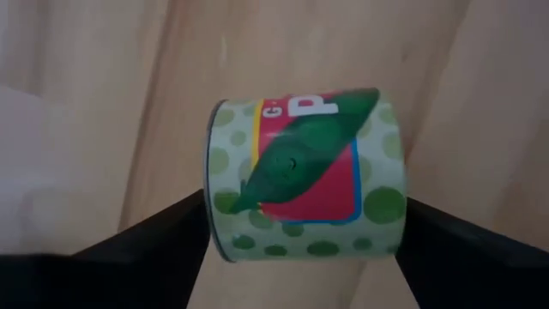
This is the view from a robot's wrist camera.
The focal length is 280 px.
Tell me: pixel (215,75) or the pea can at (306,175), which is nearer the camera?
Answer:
the pea can at (306,175)
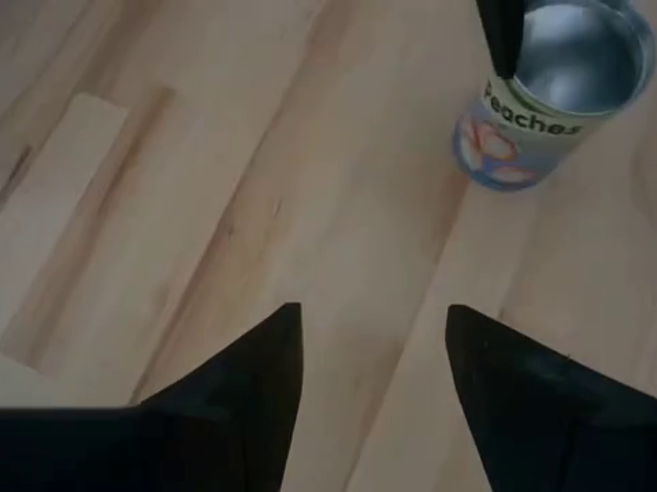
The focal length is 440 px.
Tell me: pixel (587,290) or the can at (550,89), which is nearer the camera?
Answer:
the can at (550,89)
